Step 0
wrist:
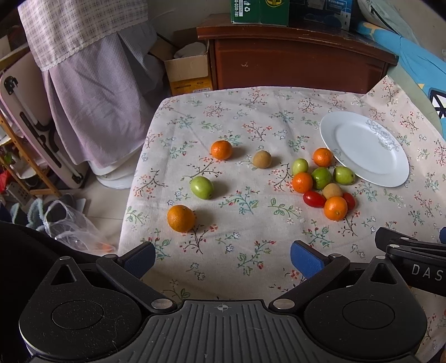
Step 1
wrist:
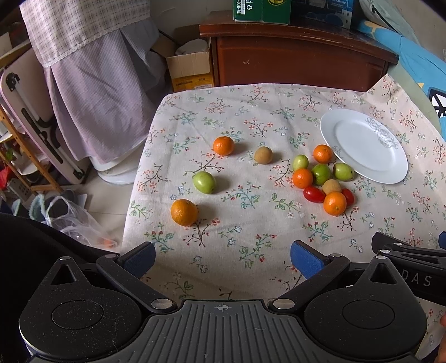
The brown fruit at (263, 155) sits 307 mm from the camera.
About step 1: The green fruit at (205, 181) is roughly 35 mm across.
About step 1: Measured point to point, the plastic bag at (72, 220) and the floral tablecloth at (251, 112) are 561 mm apart.
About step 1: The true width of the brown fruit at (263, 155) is 29 mm.
